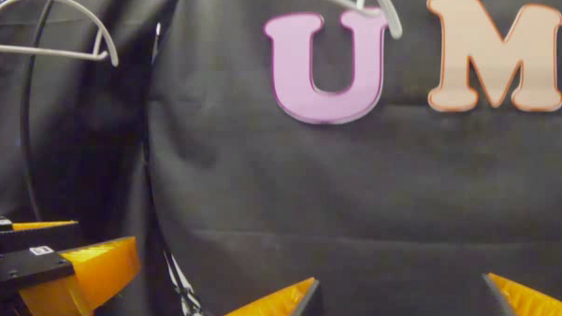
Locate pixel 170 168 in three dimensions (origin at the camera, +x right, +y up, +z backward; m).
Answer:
(-0.297, -0.029, -0.751)

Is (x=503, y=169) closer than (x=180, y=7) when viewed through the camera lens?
Yes

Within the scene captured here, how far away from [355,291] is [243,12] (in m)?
0.85

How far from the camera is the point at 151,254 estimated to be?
73.0 centimetres

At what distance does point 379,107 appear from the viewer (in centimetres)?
61.5

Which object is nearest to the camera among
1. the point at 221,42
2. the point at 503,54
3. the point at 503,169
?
the point at 503,54

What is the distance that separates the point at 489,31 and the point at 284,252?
759mm

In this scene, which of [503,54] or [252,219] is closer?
[503,54]

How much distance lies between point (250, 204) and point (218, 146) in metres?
0.17

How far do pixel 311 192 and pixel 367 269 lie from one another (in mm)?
255

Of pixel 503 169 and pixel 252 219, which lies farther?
pixel 252 219

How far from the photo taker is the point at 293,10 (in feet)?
2.15

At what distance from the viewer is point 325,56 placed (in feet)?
2.11

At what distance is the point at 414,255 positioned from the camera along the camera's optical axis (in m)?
0.62

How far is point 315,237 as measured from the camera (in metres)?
0.69

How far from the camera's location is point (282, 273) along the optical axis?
0.71 m

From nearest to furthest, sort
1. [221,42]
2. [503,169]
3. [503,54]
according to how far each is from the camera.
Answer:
[503,54] → [503,169] → [221,42]

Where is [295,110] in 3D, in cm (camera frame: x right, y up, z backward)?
(2.9, 12.1, -68.1)

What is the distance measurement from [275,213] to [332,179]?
0.549ft

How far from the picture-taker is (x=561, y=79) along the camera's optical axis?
1.449 ft

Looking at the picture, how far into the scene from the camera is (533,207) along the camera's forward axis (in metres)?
0.50

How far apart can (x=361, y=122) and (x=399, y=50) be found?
201 millimetres

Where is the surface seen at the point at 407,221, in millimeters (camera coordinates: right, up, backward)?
(277, -165, -615)
